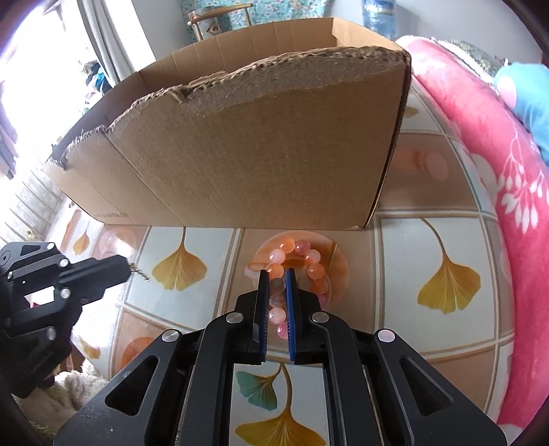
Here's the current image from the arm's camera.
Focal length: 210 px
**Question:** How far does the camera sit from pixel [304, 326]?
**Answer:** 8.0 centimetres.

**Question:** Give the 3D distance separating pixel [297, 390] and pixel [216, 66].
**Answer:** 33.9 centimetres.

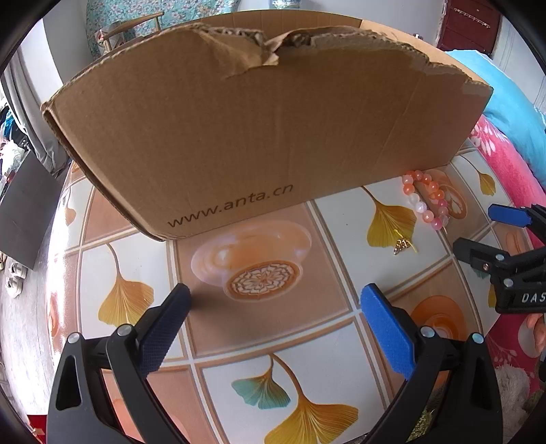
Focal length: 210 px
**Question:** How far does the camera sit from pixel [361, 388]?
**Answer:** 8.7 centimetres.

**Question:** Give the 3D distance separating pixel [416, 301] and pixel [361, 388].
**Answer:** 6.6 centimetres.

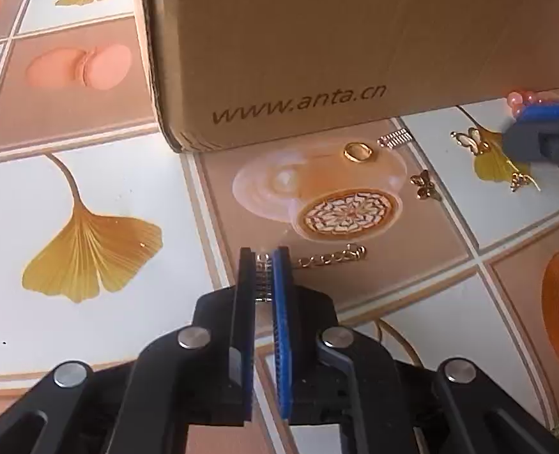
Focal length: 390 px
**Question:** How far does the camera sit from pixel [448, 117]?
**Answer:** 19.3 centimetres.

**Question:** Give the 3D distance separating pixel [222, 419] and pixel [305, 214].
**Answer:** 9.4 centimetres.

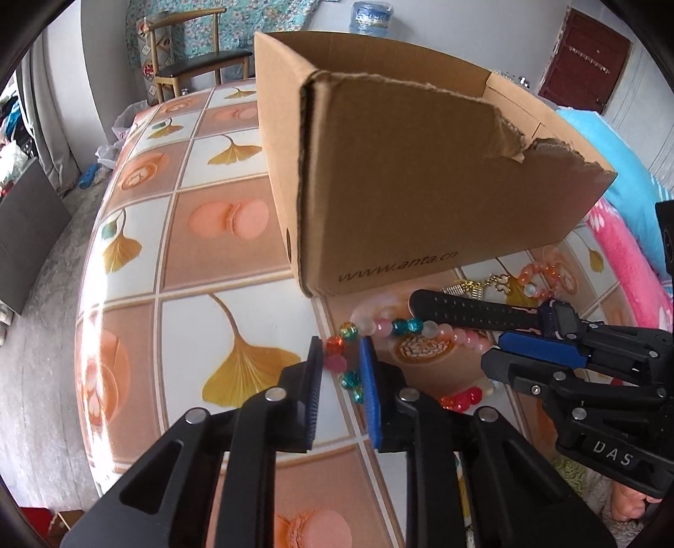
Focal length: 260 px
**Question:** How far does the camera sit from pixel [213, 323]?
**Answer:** 13.2 centimetres.

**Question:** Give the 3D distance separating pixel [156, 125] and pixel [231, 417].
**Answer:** 38.9 centimetres.

